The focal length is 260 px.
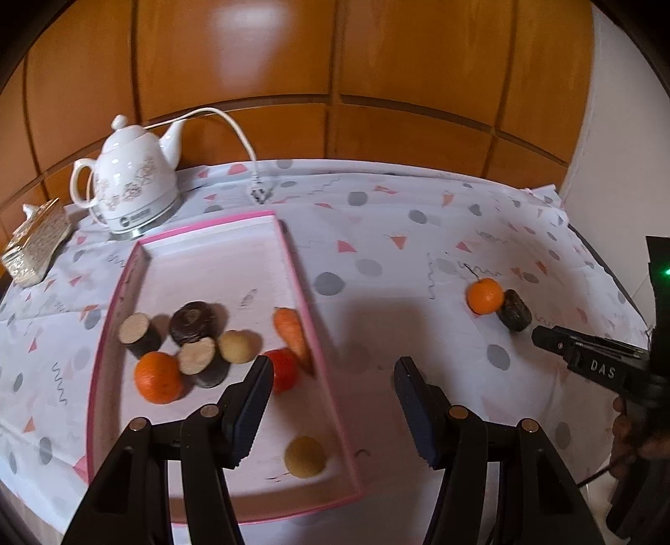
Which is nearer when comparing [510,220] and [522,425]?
[522,425]

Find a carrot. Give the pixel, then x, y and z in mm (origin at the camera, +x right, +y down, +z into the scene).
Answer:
(293,331), at (-30, 30, 194)

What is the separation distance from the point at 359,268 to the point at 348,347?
0.334 feet

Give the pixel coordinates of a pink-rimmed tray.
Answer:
(126, 302)

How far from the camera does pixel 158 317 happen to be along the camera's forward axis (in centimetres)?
21.1

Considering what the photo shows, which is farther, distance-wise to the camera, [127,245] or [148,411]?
[127,245]

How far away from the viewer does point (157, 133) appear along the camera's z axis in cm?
33.7

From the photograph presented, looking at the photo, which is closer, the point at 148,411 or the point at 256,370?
the point at 256,370

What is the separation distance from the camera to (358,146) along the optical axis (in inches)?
17.82

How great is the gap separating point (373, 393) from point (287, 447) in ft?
0.248

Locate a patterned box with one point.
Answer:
(36,243)

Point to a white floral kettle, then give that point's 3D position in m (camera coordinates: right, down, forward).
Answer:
(130, 185), at (-0.294, -0.155, 0.264)

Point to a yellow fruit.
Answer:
(305, 456)

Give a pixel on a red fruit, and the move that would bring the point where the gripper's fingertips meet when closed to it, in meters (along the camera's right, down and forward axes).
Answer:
(284, 368), offset (-0.032, 0.016, 0.036)

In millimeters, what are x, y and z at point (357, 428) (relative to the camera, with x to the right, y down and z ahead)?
(17, 95, 162)

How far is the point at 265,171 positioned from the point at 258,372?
16.84 inches

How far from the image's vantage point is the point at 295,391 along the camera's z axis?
0.176 meters

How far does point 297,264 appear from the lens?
0.274 m

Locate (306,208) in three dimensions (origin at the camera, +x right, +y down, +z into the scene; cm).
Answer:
(-3.7, -11.7, 34.5)

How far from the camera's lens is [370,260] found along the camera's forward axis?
11.48 inches

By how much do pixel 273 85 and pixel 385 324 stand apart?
434mm

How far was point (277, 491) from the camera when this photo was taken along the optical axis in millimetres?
125

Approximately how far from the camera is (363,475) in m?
0.137
